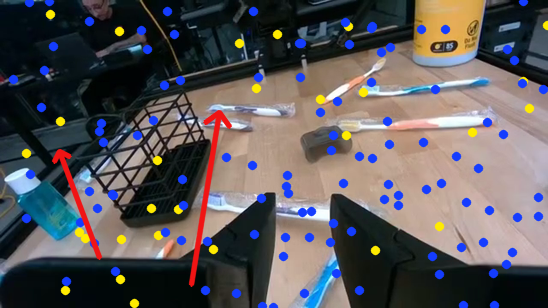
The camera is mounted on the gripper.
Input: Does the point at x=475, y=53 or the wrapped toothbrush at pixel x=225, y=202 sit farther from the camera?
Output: the point at x=475, y=53
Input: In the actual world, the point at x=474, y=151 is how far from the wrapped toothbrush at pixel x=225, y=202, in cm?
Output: about 28.2 cm
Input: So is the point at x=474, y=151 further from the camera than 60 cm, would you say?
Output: no
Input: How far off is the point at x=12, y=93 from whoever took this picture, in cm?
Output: about 184.6 cm
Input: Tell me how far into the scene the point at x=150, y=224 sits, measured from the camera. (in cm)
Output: about 31.8 cm
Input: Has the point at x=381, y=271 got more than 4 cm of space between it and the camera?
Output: yes
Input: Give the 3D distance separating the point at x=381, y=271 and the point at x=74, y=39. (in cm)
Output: about 241.4 cm
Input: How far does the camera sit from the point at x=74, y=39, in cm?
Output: about 185.3 cm
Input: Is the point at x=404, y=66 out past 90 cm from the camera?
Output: no
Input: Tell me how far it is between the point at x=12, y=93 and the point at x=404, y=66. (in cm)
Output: about 242.3 cm
